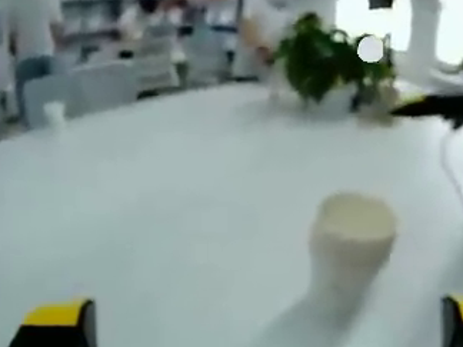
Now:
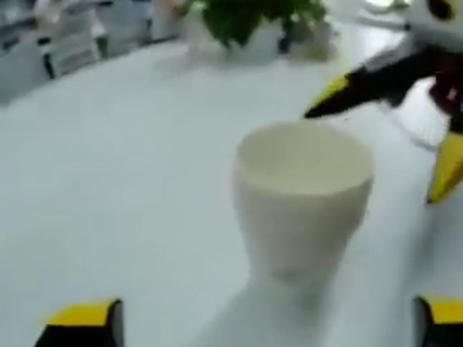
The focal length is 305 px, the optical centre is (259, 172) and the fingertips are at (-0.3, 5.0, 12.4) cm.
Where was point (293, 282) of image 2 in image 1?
[337, 298]
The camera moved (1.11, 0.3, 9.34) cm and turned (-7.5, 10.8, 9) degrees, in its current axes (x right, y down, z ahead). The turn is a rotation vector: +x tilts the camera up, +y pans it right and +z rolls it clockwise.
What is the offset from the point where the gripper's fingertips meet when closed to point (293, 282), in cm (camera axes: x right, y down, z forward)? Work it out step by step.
In image 1: (337, 298)
Lens distortion: too large to triangulate
Depth: about 17.8 cm
Right of the camera: about 2.1 cm
Down from the camera: about 6.7 cm
From the fingertips = (right, down, depth) - fingertips = (2.1, 6.7, 17.8) - (-0.3, 5.0, 12.4) = (2.4, 1.7, 5.4) cm
Would closing now pinch that exact spot? no
